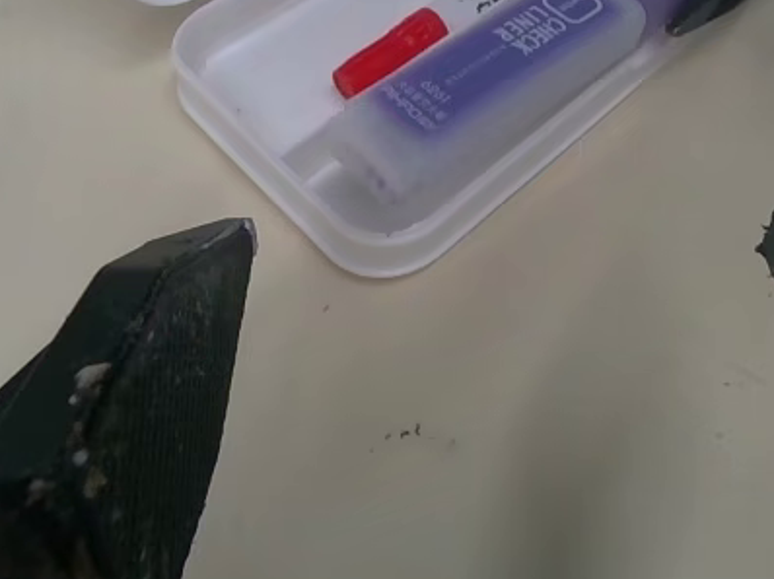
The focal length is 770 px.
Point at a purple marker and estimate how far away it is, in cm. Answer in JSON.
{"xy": [430, 125], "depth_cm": 18.0}
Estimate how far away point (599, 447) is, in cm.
17.2
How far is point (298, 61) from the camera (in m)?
0.224
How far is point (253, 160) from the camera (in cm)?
20.0
